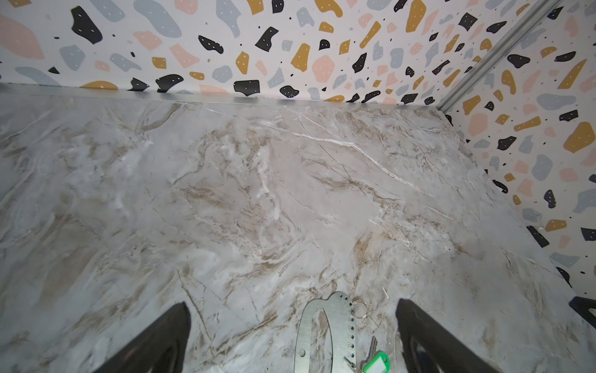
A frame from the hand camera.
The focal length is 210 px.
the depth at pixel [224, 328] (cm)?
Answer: Depth: 25.2 centimetres.
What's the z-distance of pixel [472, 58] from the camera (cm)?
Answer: Its depth is about 58.5 centimetres.
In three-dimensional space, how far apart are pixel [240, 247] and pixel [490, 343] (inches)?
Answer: It comes to 17.3 inches.
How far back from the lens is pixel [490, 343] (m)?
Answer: Estimated at 0.348 metres.
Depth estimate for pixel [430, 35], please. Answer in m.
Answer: Pixel [430, 35] sits about 0.485 metres away.
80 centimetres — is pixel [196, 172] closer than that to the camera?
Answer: Yes.
